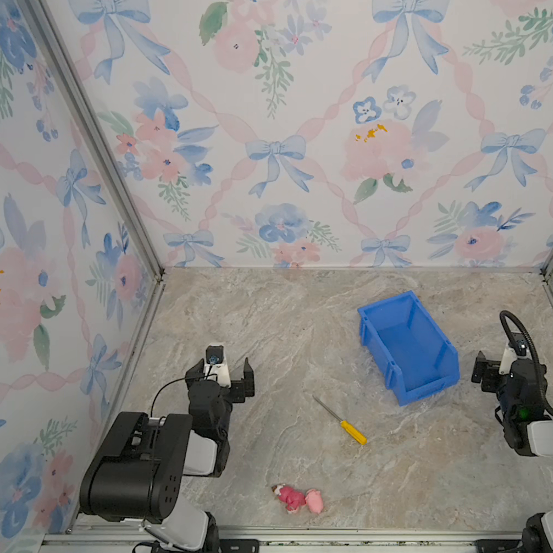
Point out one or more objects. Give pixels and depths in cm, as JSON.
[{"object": "pink plush toy", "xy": [292, 499], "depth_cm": 79.3}]
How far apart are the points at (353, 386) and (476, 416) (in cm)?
29.2
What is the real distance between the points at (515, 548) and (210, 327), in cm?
84.5
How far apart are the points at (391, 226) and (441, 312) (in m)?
0.277
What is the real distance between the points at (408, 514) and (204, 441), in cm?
43.3
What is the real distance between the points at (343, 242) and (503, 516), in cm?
77.6
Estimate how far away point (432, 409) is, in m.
0.951
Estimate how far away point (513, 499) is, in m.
0.827
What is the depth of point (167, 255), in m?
1.226
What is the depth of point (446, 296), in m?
1.168
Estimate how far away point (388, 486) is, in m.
0.845
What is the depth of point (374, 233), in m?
1.170
